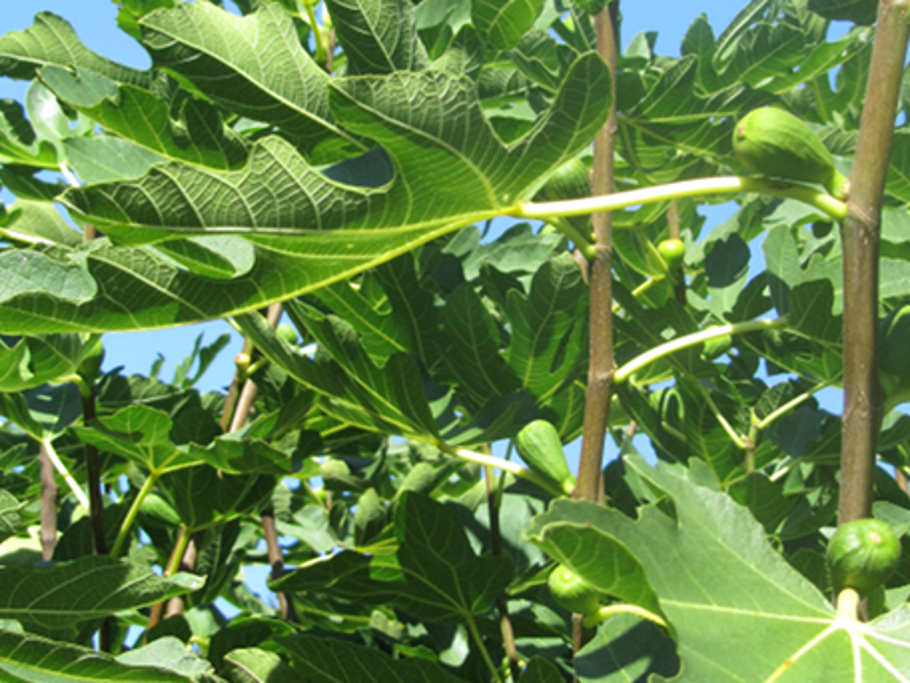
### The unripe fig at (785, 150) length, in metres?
0.044 meters

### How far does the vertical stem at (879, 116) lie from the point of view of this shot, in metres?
0.707 meters

